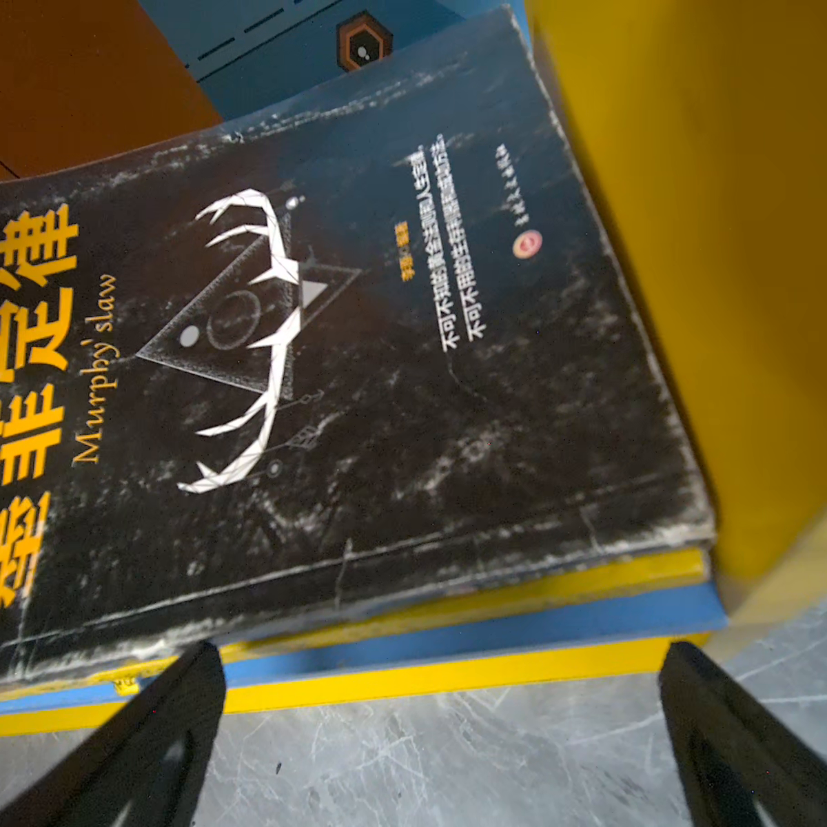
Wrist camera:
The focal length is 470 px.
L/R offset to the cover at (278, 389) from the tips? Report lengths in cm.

left 3.8 centimetres

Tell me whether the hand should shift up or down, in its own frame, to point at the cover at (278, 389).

up

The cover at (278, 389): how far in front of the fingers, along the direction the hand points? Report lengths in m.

roughly 0.041 metres

